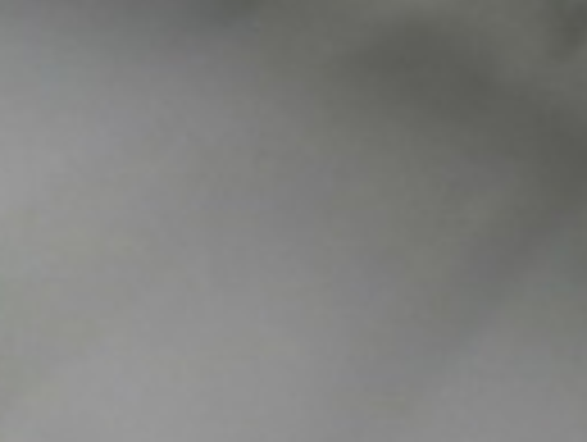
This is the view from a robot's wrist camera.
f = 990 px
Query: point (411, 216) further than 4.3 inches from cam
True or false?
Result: True.
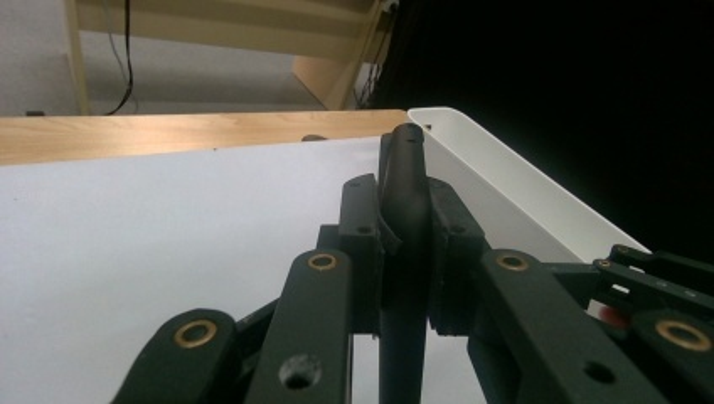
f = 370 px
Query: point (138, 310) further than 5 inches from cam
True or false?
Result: True.
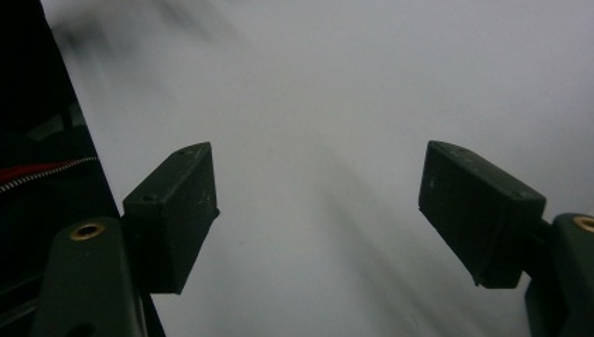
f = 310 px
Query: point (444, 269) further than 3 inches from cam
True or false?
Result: True.
